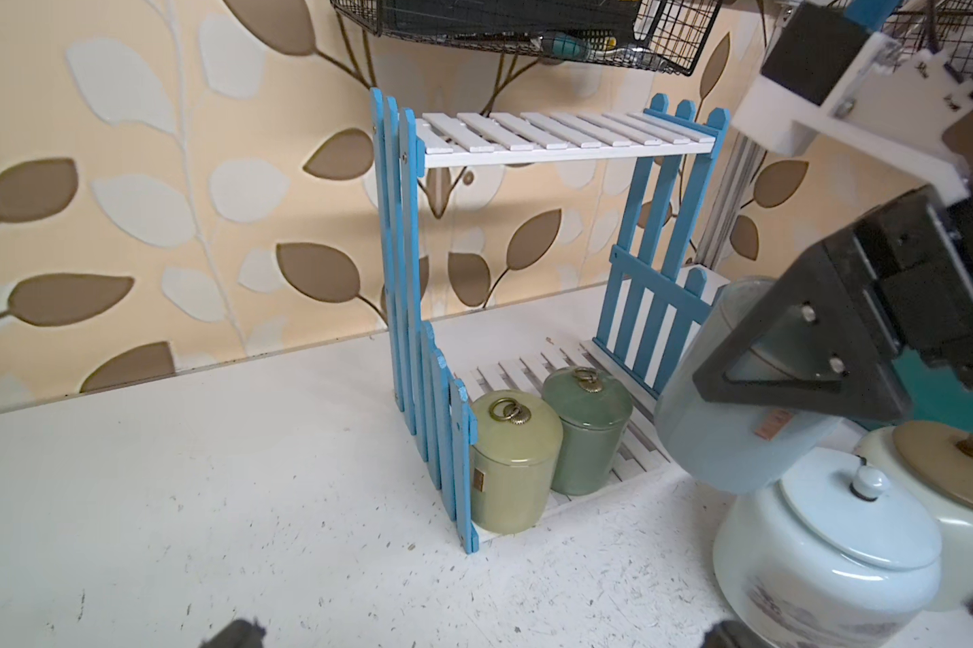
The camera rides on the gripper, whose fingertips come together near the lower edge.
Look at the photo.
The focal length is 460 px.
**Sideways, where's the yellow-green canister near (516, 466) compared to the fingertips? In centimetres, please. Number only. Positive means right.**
2.1

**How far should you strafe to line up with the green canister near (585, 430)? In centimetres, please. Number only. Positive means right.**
8.0

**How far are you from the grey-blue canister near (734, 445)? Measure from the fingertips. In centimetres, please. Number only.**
19.9

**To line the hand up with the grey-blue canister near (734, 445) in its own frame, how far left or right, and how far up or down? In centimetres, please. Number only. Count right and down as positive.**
13.1, 4.9

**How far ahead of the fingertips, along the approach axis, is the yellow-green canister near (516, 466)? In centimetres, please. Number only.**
21.3

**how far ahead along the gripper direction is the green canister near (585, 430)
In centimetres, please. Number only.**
25.6

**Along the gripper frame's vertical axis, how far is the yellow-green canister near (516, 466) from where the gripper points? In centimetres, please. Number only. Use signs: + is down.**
11.5

